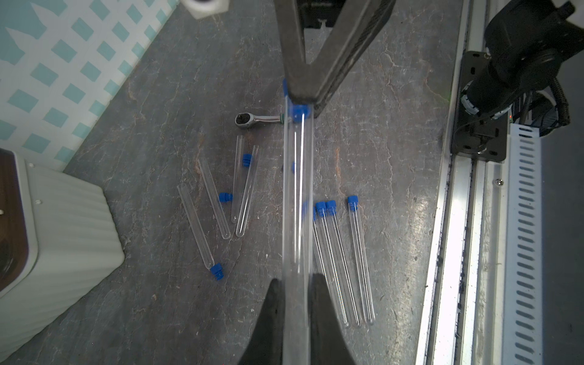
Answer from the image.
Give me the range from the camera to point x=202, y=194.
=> 36.4 cm
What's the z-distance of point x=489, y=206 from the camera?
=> 29.0 cm
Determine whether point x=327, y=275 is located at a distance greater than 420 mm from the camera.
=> no
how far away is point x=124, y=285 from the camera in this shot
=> 33.1 cm
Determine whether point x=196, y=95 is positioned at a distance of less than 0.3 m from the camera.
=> no
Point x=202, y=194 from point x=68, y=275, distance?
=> 18.7 cm
